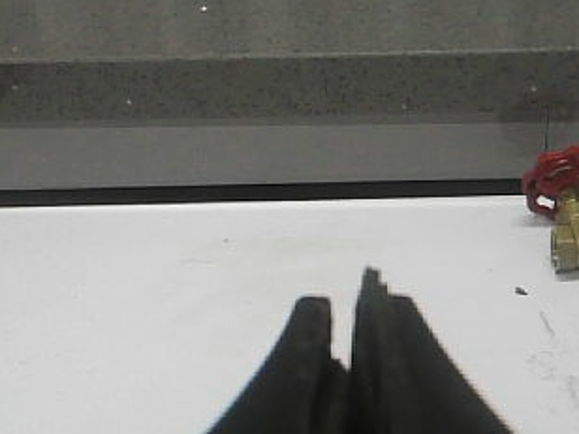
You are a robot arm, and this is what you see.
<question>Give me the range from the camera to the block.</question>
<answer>I'd need a view that shows the block, and this one doesn't.</answer>
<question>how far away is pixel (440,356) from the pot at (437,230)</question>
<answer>I can't answer that: there isn't a pot in the photo.</answer>
